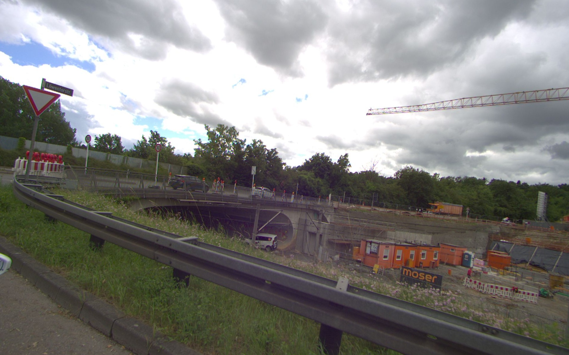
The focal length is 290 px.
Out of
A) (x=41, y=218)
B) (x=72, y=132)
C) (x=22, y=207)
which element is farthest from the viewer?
(x=72, y=132)

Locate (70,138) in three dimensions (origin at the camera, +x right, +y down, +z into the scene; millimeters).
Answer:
(-34681, -7249, 47239)

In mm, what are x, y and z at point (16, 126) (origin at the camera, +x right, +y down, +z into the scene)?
(-37140, -7890, 40292)

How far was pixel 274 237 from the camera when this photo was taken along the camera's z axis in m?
34.9

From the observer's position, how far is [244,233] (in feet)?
129

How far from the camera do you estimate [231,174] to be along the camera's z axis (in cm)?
4959

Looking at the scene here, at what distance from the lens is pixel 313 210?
4130 centimetres

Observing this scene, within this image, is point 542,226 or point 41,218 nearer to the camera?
point 41,218

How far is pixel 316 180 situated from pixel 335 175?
22.0ft

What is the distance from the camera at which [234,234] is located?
3946 centimetres

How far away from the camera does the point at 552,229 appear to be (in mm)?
65244

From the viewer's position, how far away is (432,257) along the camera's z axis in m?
39.8

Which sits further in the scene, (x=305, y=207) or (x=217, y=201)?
(x=305, y=207)

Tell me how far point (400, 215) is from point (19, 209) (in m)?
54.3

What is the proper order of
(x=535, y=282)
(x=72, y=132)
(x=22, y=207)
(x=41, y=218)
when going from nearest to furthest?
(x=41, y=218)
(x=22, y=207)
(x=535, y=282)
(x=72, y=132)

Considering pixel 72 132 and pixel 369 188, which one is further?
pixel 369 188

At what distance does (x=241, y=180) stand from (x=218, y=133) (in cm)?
848

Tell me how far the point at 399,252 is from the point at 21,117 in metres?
55.1

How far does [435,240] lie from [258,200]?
121 ft

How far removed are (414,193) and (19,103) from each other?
79128 mm

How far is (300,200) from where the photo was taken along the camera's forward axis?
41.3 metres

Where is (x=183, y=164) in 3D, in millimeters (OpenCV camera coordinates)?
(-14751, -2966, 42155)

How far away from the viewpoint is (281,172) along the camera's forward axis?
60399mm
